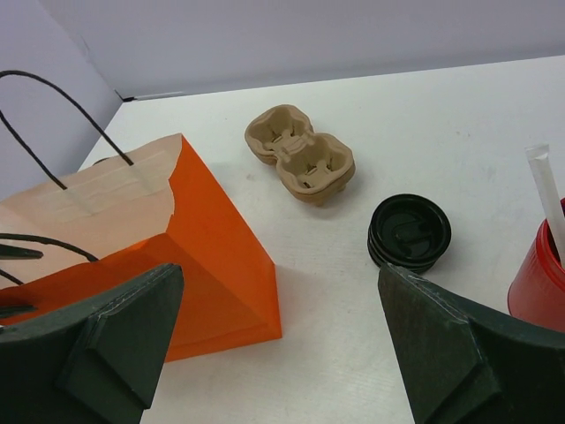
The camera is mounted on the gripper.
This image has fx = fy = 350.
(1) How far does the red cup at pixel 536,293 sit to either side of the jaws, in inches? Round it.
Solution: 9 right
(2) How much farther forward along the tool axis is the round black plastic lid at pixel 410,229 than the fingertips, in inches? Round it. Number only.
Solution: 7
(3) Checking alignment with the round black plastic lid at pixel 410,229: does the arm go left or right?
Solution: right
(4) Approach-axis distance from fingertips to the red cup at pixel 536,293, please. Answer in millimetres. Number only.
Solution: 62
